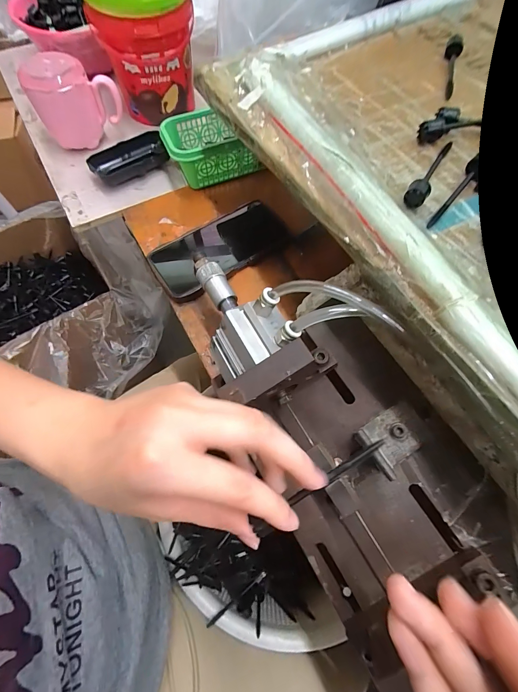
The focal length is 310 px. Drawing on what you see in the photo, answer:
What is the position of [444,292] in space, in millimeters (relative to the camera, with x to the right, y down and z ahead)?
(109, -31, 182)

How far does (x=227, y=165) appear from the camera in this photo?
0.413 metres

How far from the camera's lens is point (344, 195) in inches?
8.82

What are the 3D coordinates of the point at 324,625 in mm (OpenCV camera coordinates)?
(81, 344, 384)

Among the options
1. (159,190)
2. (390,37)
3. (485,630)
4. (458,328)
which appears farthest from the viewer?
(159,190)

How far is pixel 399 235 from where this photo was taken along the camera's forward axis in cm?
19.9

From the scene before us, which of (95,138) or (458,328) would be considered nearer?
(458,328)

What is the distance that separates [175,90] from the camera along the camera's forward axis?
44.8 cm

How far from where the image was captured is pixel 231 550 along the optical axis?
0.397 metres

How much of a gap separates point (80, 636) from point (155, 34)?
609 millimetres

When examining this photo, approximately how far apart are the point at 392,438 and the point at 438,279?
0.408 ft

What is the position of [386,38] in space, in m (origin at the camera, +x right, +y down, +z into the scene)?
(0.137, -0.329, 0.334)

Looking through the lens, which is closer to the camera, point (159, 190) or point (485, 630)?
point (485, 630)

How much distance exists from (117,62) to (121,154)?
111 millimetres

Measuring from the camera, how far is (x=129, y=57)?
40.1cm

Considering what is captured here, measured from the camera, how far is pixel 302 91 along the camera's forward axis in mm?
279

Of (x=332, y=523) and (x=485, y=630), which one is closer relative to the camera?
(x=485, y=630)

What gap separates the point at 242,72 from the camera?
0.290m

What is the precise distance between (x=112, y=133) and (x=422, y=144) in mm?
454

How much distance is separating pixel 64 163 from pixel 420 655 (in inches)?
24.05

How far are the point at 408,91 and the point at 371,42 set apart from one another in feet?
0.289

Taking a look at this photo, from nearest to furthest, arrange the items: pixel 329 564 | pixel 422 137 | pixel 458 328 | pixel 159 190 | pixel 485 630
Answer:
pixel 485 630, pixel 458 328, pixel 329 564, pixel 422 137, pixel 159 190

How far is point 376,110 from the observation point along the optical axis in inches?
11.13
